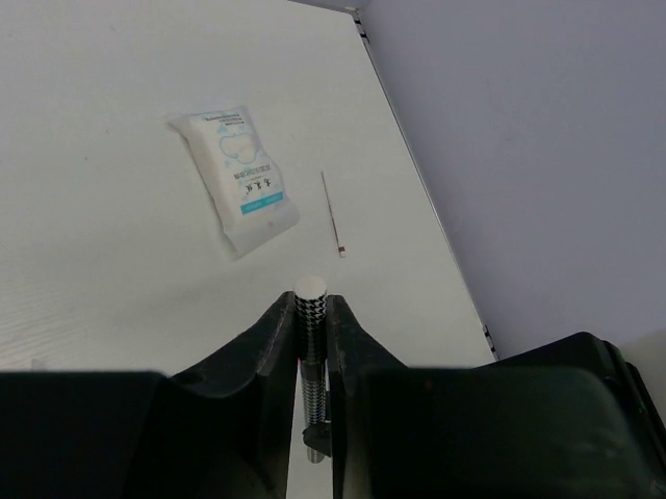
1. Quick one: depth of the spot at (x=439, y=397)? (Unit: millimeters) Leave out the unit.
32
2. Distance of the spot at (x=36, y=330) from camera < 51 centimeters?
yes
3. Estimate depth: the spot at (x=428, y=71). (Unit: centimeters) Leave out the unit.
71.5
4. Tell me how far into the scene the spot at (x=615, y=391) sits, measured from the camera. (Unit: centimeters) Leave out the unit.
15.1
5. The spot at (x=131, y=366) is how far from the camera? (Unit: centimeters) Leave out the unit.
35.9
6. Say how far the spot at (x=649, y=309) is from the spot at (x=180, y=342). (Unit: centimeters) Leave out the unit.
62.2
